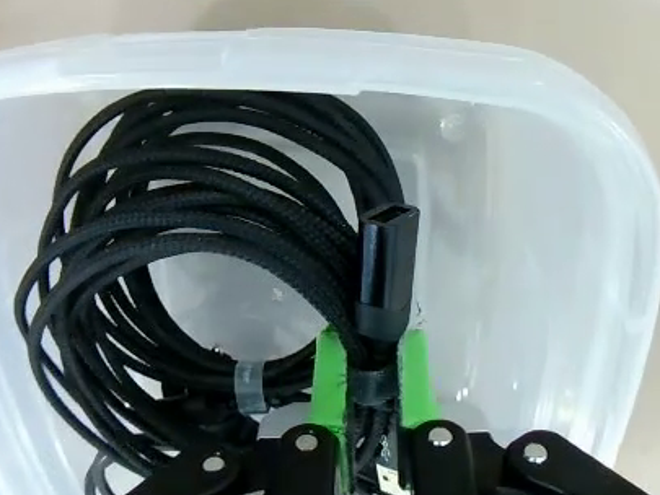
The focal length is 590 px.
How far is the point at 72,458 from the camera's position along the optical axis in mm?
239

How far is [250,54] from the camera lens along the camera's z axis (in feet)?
0.326

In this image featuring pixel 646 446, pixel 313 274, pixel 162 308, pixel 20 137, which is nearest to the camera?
pixel 313 274

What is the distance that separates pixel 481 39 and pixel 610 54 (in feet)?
0.166

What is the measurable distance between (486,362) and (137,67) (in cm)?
20.5

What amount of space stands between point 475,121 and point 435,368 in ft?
0.374

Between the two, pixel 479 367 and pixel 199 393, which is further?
pixel 479 367

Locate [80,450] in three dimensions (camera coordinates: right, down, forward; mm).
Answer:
(-114, 92, 242)

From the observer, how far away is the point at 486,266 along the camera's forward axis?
23.8cm

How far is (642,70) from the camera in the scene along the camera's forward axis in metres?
0.197

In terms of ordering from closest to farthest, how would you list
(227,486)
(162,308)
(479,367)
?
(227,486) < (162,308) < (479,367)

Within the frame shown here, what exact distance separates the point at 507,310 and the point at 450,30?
0.119 m

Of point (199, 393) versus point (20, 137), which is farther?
point (199, 393)

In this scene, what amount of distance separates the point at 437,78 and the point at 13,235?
16.7 centimetres

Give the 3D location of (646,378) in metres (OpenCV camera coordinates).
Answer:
(0.156, 0.068, 0.261)

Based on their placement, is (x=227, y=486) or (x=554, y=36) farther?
(x=554, y=36)

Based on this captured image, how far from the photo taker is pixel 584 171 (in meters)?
0.111

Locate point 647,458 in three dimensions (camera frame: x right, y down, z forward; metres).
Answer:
(0.177, 0.122, 0.286)

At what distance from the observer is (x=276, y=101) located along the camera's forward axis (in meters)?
0.166

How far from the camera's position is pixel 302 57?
0.099 metres

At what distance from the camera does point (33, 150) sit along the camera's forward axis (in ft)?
0.639

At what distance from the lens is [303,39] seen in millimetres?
102

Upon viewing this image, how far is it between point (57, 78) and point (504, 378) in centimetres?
22.4
